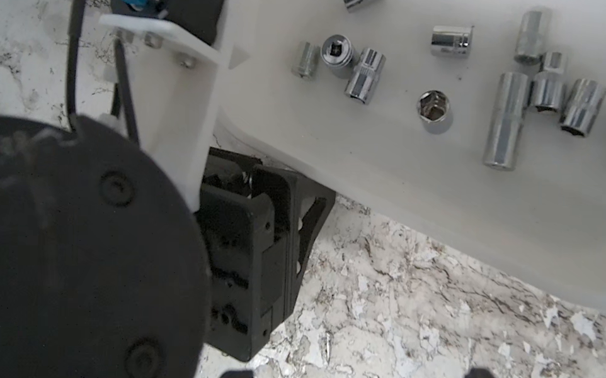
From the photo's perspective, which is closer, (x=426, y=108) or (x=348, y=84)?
(x=426, y=108)

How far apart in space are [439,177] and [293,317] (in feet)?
0.383

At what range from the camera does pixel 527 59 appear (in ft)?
0.708

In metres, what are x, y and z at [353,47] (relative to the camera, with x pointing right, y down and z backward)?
(0.032, -0.082, -0.256)

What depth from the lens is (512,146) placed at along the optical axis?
0.690 ft

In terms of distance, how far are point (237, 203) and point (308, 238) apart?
7.3 centimetres

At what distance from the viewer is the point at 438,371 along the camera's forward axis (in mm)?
228

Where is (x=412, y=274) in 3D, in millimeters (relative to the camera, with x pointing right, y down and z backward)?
(63, 44, -238)

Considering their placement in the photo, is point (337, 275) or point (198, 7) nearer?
point (198, 7)

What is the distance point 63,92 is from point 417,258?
30.9 centimetres

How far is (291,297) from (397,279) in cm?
7.6

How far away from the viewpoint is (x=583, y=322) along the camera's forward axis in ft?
0.665

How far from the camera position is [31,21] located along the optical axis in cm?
38.8

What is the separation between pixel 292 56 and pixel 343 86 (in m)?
0.041

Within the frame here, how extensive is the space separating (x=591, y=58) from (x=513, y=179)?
7.2 cm

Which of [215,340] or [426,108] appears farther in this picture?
[426,108]

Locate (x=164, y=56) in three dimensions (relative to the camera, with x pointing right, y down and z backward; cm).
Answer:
(-4.9, -4.6, -15.7)

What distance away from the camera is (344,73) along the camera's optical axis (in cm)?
26.0

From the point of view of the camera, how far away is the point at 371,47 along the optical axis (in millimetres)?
257

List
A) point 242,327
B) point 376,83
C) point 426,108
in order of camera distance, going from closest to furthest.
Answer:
point 242,327
point 426,108
point 376,83

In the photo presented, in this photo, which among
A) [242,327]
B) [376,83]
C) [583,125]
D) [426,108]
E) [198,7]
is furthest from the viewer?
[376,83]

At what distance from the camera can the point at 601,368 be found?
198 mm

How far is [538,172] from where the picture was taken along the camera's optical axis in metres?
0.214
